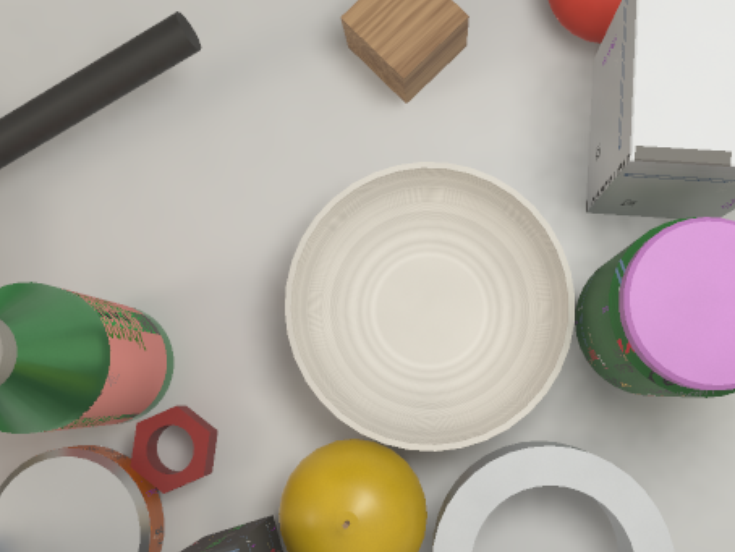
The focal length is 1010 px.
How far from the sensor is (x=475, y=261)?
0.537m

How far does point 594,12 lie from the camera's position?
1.647ft

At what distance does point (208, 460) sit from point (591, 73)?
0.290m

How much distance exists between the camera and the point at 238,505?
53.6cm

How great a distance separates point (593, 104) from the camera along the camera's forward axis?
0.536 m

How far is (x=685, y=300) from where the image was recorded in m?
0.403

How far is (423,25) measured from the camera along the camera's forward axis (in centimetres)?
51.0

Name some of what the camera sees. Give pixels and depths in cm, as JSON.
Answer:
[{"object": "bottle", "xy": [50, 360], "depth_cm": 40.1}, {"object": "cube", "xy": [405, 29], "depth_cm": 51.0}, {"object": "can", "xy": [73, 533], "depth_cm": 50.5}]

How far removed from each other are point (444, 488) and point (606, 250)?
15.1cm

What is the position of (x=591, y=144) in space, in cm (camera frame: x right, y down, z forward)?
(11.8, -6.9, 53.3)

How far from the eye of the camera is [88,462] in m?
0.508

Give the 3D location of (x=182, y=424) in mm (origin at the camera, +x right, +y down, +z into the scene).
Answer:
(-95, 76, 522)

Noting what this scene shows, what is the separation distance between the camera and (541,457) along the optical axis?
1.578ft

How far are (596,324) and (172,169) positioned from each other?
247 mm
